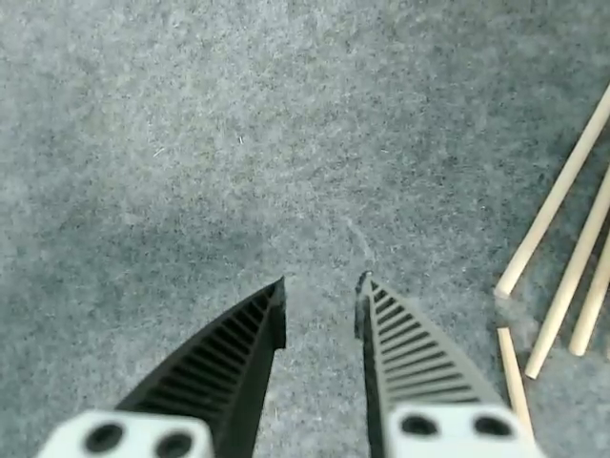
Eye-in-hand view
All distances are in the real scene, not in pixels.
How far apart, point to point, are the spot at column 566, row 222 and the spot at column 416, row 278? Answer: 2.6 inches
How far apart, point to point, are the spot at column 542, row 181 and the spot at column 362, row 103? Answer: 3.3 inches
How far apart, point to point, are the spot at column 296, row 308 and the spot at column 451, row 182? Answer: 3.4 inches
Depth to the spot at column 566, row 222, please. Answer: 7.1 inches
Please report the distance between the lens and the spot at column 362, row 103. Answer: 7.7 inches
Estimate the distance between the camera and the spot at column 451, row 182. Answer: 7.4 inches
Camera-to-spot at column 422, row 118 range? Answer: 7.5 inches
From this vantage point, how far off is the spot at column 416, row 278? Answer: 7.3 inches
